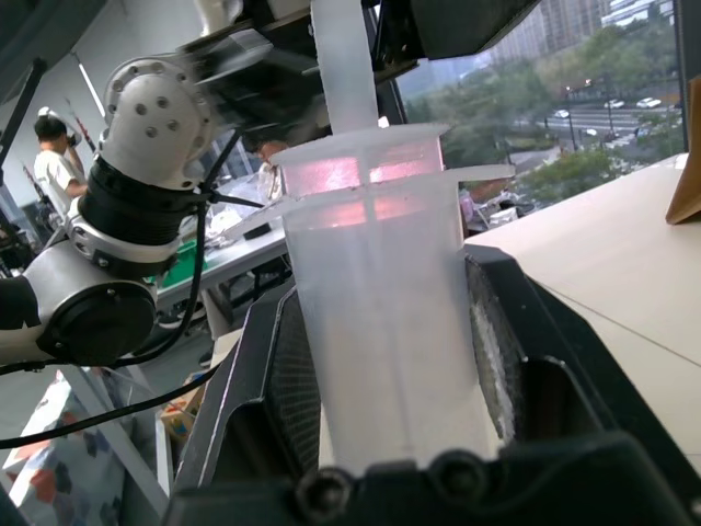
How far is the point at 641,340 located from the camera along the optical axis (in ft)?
1.21

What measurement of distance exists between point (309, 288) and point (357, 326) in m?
0.01

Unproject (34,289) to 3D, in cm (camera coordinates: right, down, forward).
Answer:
(-18.8, 1.6, 25.8)

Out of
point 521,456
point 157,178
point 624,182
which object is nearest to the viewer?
point 521,456

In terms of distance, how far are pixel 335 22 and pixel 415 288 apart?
0.05m

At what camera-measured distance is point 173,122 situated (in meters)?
0.22

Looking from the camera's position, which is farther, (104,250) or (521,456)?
(104,250)

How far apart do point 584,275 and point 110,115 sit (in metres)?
0.49

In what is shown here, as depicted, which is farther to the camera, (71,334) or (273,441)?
(71,334)

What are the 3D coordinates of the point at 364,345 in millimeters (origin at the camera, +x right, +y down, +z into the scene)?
(4, 16, 83)

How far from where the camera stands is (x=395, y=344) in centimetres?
8.3

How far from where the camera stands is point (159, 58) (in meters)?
0.21

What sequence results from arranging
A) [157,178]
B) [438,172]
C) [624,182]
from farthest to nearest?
[624,182] → [157,178] → [438,172]

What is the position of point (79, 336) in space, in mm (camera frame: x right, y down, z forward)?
(-159, 45, 257)

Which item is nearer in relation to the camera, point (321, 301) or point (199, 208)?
point (321, 301)

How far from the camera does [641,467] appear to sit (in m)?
0.05

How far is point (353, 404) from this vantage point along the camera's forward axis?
8.7 cm

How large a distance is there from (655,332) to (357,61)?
0.41 m

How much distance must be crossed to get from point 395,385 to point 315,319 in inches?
0.81

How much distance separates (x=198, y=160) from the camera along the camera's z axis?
0.26 metres

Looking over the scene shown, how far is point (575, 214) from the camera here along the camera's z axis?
687 mm

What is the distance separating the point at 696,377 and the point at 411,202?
35.6 cm

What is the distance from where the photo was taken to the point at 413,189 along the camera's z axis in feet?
0.26
